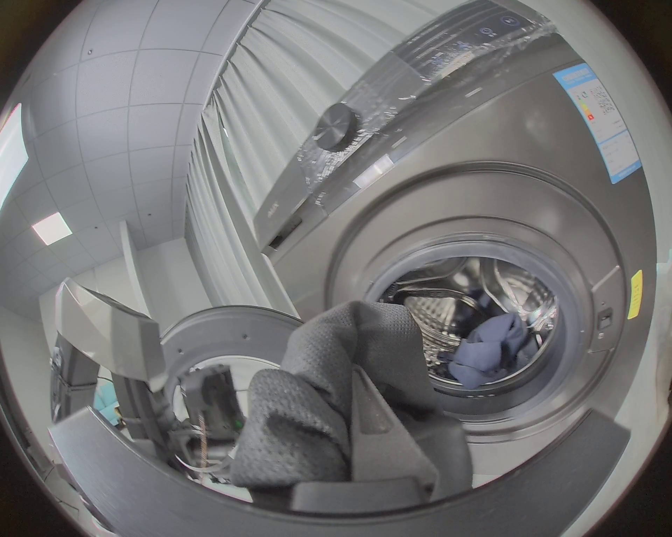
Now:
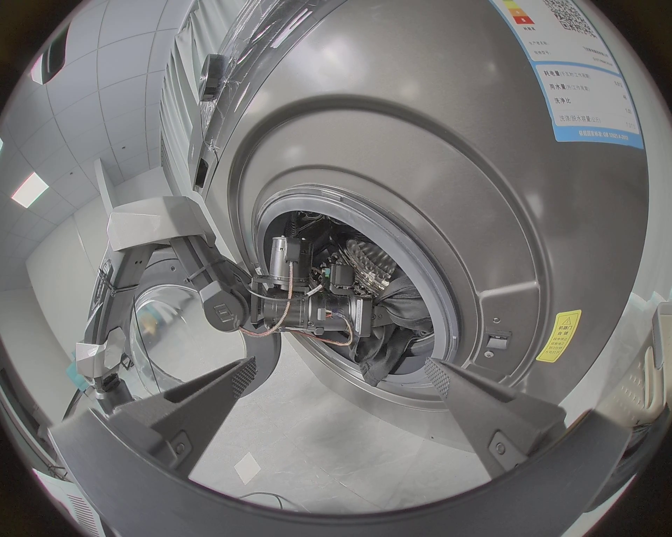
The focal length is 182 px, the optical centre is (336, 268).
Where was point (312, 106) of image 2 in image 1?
[478, 167]
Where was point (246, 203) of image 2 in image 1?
[352, 260]
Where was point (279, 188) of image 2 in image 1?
[420, 239]
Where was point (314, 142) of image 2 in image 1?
[472, 196]
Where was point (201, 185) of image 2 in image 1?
[275, 245]
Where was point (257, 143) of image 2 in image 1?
[396, 196]
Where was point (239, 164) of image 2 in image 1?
[362, 218]
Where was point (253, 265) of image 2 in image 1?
hidden
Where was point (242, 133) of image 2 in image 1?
[383, 186]
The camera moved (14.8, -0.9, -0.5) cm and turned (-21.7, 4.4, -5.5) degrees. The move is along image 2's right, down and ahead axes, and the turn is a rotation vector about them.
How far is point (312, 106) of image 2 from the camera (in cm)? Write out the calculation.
Same point in image 1: (478, 167)
Lens distortion: too large to triangulate
Estimated depth ≈ 10.1 cm
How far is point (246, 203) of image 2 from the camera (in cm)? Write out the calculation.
Same point in image 1: (352, 260)
Lens distortion: too large to triangulate
Estimated depth ≈ 24.7 cm
